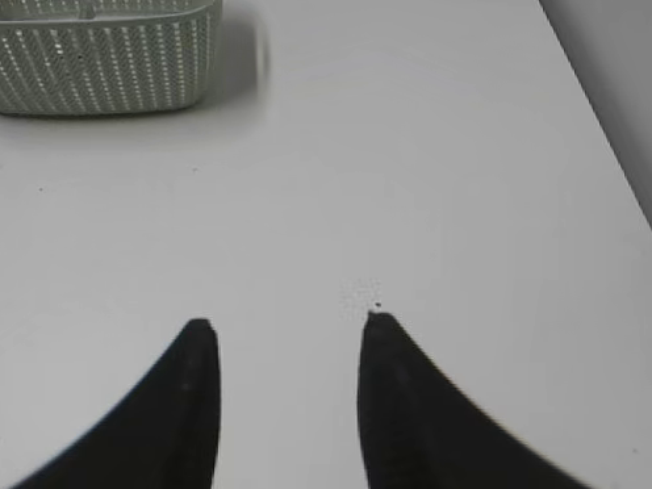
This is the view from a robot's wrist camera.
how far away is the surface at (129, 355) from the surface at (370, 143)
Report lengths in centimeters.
22.7 cm.
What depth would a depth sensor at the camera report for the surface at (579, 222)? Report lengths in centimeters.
44.2 cm.
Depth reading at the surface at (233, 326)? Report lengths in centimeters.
38.1 cm.
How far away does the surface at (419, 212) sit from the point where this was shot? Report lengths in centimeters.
43.9 cm.
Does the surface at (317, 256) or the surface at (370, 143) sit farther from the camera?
The surface at (370, 143).
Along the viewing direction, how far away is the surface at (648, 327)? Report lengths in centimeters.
39.7 cm.
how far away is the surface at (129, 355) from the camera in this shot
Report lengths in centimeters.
36.7 cm.
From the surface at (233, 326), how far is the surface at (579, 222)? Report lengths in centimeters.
24.0 cm.
